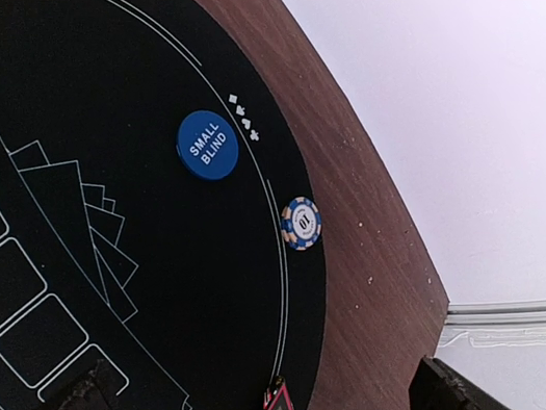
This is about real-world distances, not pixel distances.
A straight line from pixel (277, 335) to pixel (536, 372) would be 17.3 inches long.
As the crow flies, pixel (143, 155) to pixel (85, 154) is 1.4 inches.
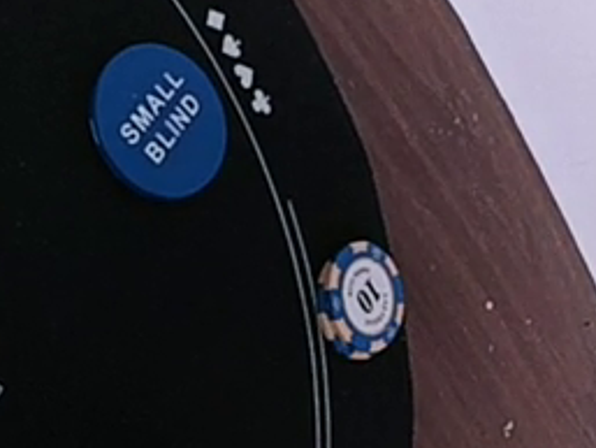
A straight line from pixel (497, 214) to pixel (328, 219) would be 4.9 inches long.
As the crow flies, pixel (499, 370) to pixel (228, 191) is 6.7 inches.
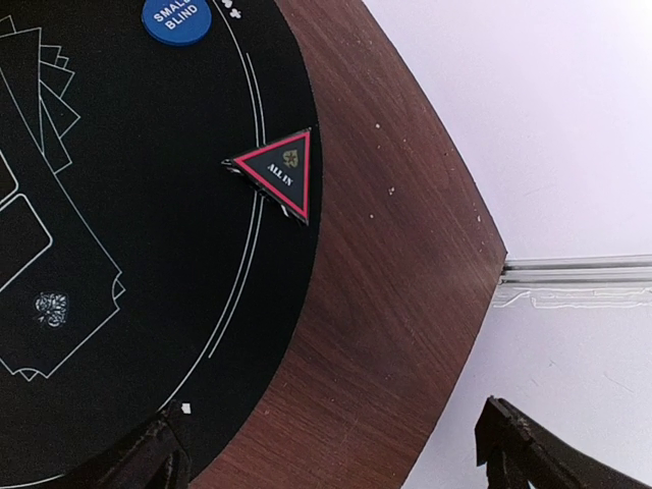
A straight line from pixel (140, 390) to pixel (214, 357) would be 2.0 inches long.
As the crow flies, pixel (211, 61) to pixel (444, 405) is 15.3 inches.
